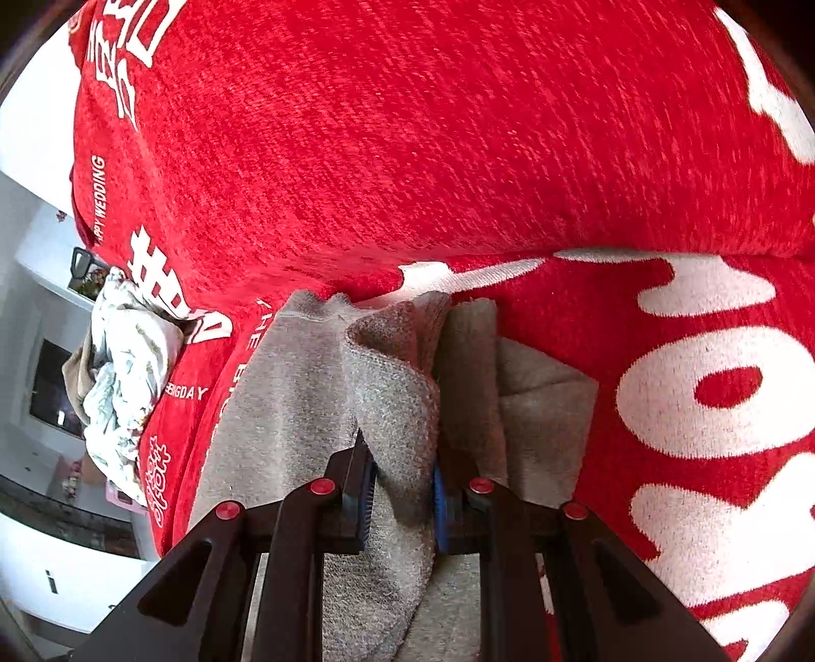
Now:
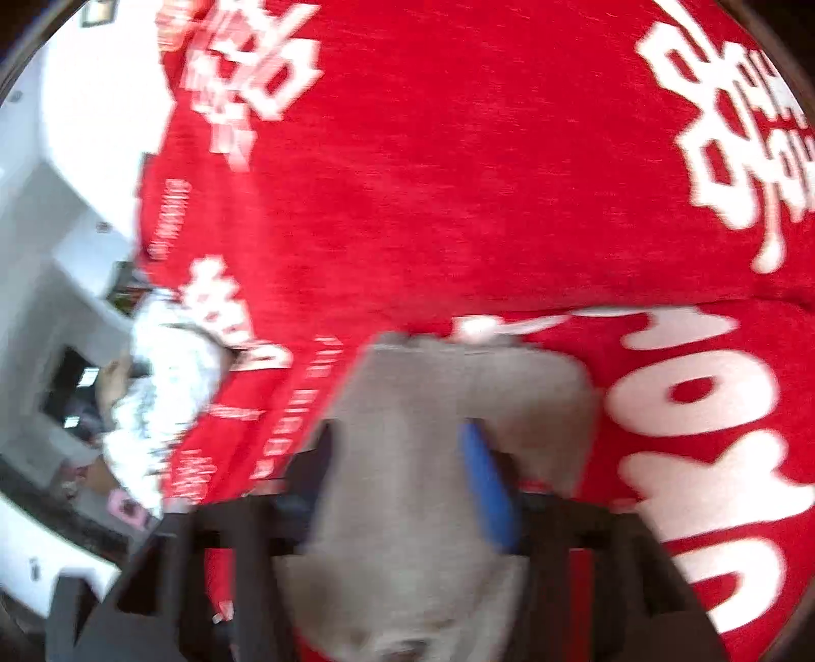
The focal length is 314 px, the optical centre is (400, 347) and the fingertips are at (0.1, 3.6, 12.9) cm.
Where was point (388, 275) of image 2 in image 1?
[288, 222]
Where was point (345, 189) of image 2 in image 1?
[219, 122]
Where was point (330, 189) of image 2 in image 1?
[206, 127]
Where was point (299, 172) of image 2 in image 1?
[178, 117]
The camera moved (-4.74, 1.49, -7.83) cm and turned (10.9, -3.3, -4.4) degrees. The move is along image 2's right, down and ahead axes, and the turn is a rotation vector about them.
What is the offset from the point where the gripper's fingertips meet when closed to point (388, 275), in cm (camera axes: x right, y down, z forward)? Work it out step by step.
Same point in image 1: (288, 222)
Lens distortion: too large to triangulate
Depth ≈ 28.3 cm
Right of the camera = (x − centre x) × depth ÷ focal length = (388 − 400) × 28.3 ÷ 314 = -1.1 cm
Down from the camera = (y − centre y) × depth ÷ focal length = (275 − 347) × 28.3 ÷ 314 = -6.5 cm
From the fingertips = (right, down, depth) − fingertips = (-1.1, -6.5, 28.3) − (0.1, 3.6, 12.9) = (-1.2, -10.1, 15.4) cm
Would the fingertips close on that exact spot? no
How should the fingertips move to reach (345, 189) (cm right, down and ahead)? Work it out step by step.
Same point in image 1: (219, 122)
Lens distortion: too large to triangulate
Depth ≈ 24.7 cm
Right of the camera ≈ -4.8 cm
Down from the camera ≈ -13.9 cm
From the fingertips = (right, down, depth) − fingertips = (-4.8, -13.9, 24.7) − (0.1, 3.6, 12.9) = (-4.9, -17.5, 11.8) cm
Would the fingertips close on that exact spot? no
